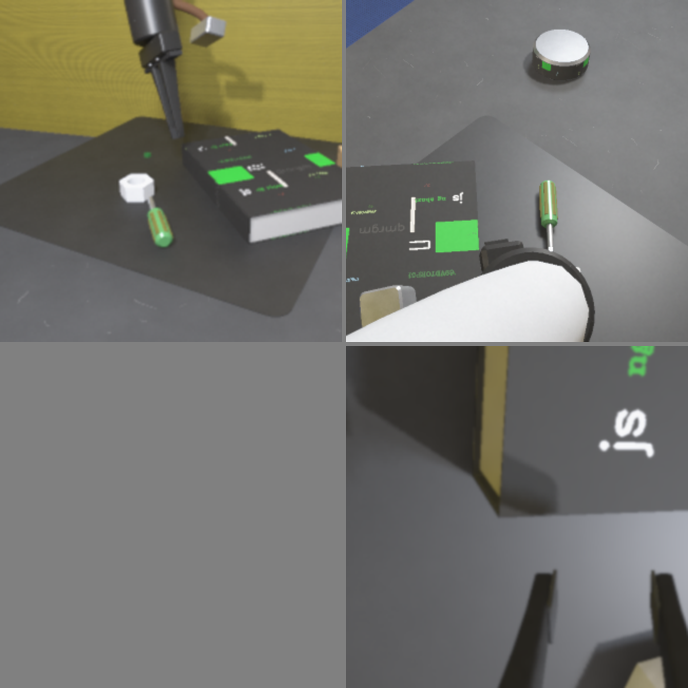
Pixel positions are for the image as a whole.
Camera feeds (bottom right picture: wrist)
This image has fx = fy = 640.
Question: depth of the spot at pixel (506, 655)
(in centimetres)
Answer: About 20.6 centimetres.

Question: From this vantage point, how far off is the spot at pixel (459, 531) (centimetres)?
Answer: About 18.6 centimetres.

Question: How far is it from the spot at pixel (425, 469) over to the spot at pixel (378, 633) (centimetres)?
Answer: About 5.0 centimetres.

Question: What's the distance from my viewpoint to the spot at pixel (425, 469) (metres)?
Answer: About 0.177 metres.

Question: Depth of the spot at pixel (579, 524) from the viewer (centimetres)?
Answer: About 19.5 centimetres.

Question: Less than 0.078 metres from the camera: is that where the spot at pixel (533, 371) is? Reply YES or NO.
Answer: NO.

